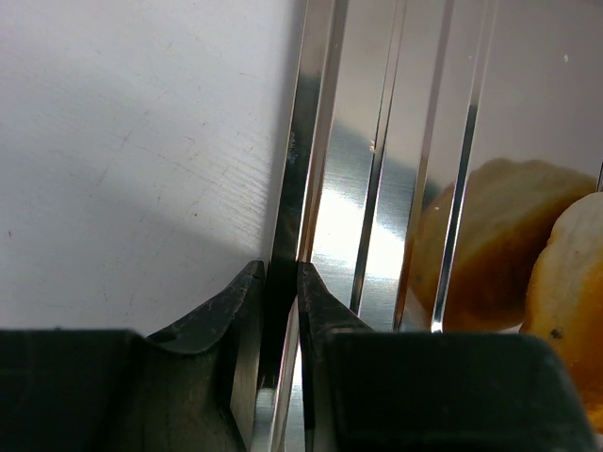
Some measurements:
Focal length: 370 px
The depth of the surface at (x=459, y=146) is 16.8 cm.
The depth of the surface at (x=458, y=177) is 17.0 cm.
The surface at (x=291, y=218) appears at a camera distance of 15.1 cm.
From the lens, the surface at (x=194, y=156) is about 13.8 cm away.
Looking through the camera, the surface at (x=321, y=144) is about 15.1 cm away.
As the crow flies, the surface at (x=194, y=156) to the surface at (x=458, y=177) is 11.7 cm.
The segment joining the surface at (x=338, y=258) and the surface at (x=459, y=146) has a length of 7.6 cm.
